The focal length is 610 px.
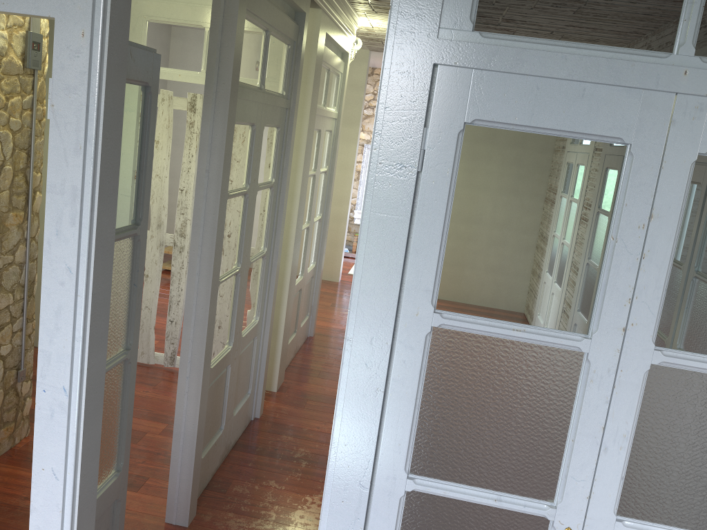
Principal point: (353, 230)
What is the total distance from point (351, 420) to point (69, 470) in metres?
0.80

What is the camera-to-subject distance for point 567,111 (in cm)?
134

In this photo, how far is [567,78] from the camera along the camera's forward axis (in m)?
1.32

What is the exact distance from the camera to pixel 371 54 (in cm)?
800

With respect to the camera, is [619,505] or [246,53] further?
[246,53]

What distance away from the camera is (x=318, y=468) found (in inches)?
144

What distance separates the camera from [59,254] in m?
1.55

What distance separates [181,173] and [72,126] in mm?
3049

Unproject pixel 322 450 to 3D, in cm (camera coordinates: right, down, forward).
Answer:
(-20, 139, 387)

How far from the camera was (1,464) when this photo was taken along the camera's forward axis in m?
3.28

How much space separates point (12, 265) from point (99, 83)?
2.16 metres

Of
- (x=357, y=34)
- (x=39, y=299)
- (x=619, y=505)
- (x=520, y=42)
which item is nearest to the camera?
(x=520, y=42)

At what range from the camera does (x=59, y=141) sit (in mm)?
1508

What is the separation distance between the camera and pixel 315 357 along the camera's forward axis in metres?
5.40

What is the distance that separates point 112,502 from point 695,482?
5.94ft

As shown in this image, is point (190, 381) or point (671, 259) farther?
point (190, 381)

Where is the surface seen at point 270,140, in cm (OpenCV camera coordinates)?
(-59, -64, 435)

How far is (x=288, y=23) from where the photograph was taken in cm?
349

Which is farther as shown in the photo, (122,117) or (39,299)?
(39,299)

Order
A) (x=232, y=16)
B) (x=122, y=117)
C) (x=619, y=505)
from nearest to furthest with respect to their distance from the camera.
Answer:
(x=619, y=505), (x=122, y=117), (x=232, y=16)

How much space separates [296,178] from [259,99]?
1.20 meters

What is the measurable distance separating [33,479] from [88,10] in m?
1.24

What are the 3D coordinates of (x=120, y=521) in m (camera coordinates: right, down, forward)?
(-0.84, 1.05, 2.21)
